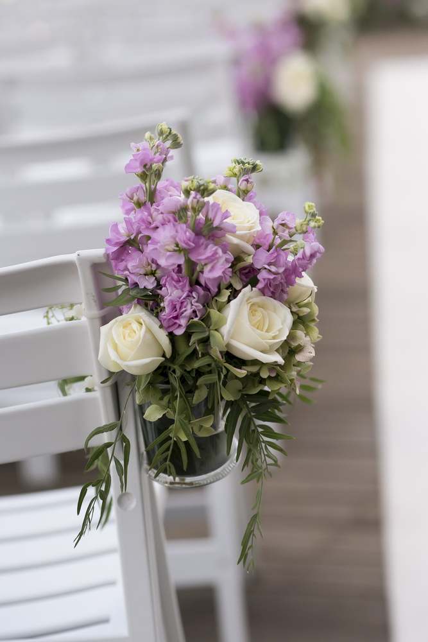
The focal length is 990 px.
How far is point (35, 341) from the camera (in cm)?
85.3
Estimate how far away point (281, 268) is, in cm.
82.7
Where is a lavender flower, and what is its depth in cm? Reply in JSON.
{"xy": [181, 302], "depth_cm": 81.8}
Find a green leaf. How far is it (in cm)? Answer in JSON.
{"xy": [126, 456], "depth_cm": 86.2}
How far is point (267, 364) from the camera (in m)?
0.836
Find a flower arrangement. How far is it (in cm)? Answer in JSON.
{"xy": [205, 318], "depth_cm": 82.9}
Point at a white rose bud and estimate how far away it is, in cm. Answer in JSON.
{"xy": [255, 326], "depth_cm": 82.1}
